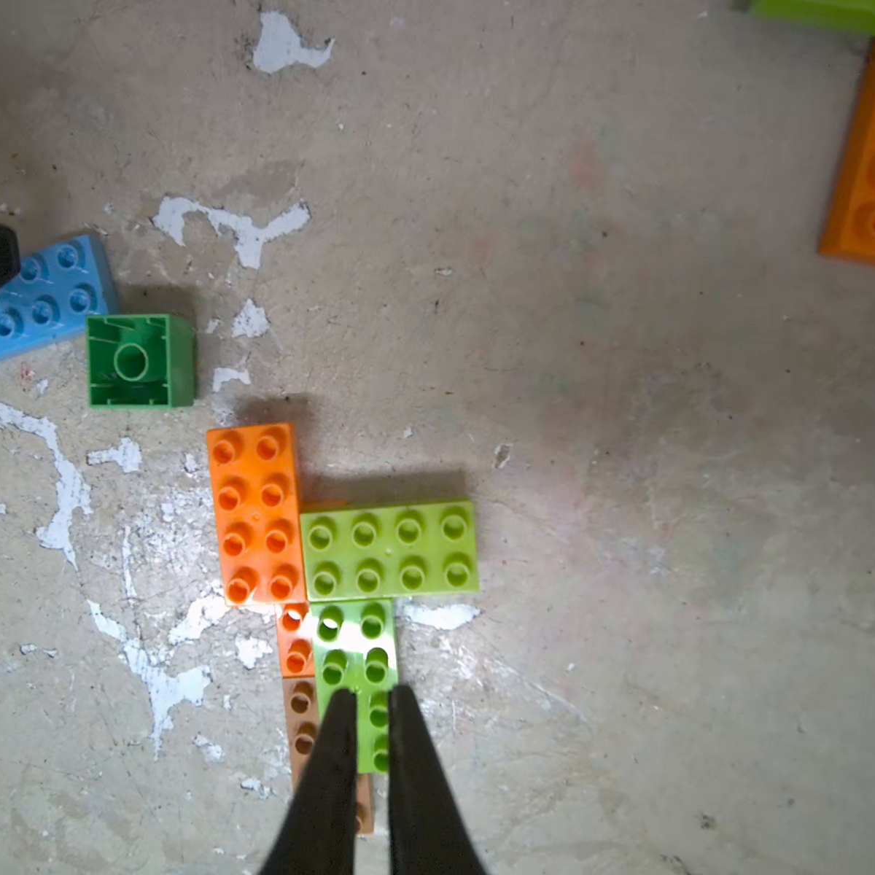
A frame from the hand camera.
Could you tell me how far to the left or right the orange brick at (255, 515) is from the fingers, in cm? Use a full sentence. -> The left/right gap between the gripper fingers and the orange brick at (255, 515) measures 4.3 cm left.
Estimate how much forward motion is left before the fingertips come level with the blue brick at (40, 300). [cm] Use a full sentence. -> The forward distance from the fingertips along the approach axis to the blue brick at (40, 300) is 12.7 cm.
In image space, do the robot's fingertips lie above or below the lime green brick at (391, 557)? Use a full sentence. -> The robot's fingertips appear below the lime green brick at (391, 557) in the photo.
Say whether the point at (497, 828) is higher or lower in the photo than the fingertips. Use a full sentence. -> In the photo, the point at (497, 828) appears lower than the fingertips.
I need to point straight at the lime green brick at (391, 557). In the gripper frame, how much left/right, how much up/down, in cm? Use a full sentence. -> To center the lime green brick at (391, 557) on the tool axis, the gripper moves 0.7 cm right and 3.0 cm down.
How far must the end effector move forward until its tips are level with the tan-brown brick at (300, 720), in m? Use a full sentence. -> Looking down the gripper's axis, the fingertips are behind the tan-brown brick at (300, 720) by 0.067 m.
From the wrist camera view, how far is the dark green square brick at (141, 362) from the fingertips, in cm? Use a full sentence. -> Measured from the fingertips, the dark green square brick at (141, 362) is 14.7 cm away.
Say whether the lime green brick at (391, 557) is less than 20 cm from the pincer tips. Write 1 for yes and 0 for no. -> 1
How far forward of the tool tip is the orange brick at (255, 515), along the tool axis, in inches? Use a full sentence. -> Looking down the gripper's axis, the fingertips are behind the orange brick at (255, 515) by 3.5 in.
